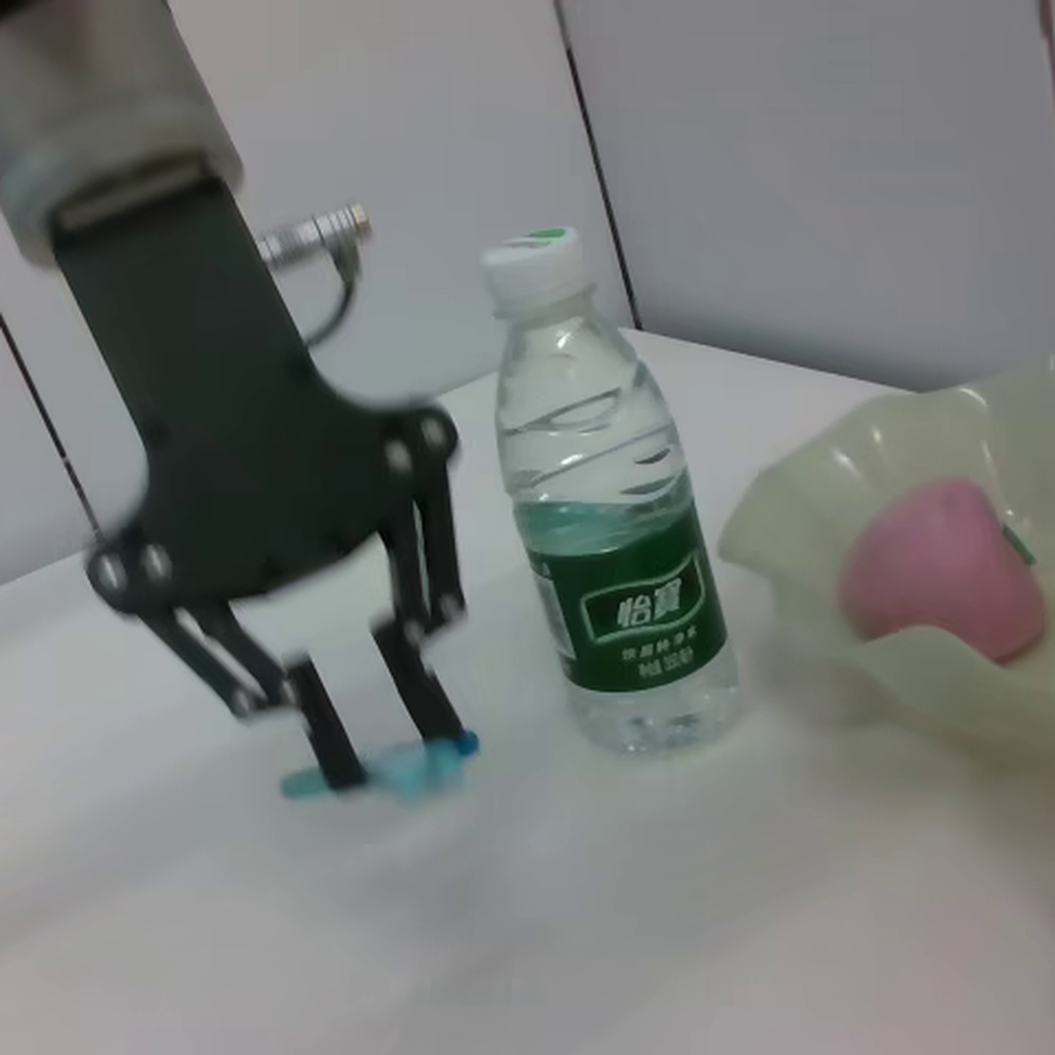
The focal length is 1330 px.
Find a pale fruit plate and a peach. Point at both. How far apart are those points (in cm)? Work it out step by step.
Pale fruit plate: pixel (803, 530), depth ≈ 48.9 cm
Peach: pixel (939, 568), depth ≈ 43.5 cm
Gap across the image ≈ 3.1 cm
Depth gap = 48.9 - 43.5 = 5.4 cm
Distance = √(gap across the image² + depth gap²) = √(3.1² + 5.4²) = 6.2 cm
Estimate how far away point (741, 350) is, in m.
0.848
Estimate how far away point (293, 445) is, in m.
0.308
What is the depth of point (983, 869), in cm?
37.0
